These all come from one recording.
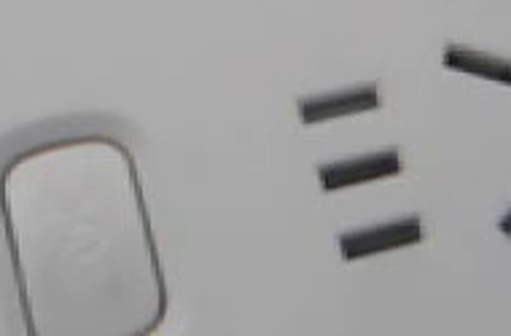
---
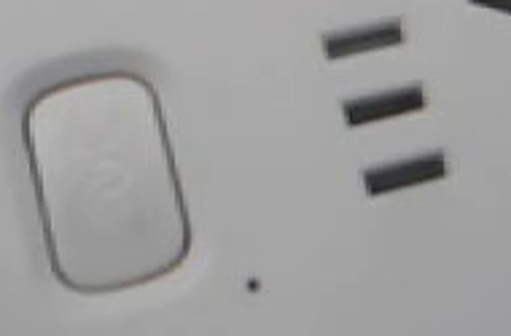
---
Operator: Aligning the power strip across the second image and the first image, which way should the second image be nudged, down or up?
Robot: down
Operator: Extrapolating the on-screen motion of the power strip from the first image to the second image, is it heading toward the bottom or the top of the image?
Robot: the top
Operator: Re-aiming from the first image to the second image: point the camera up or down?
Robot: down
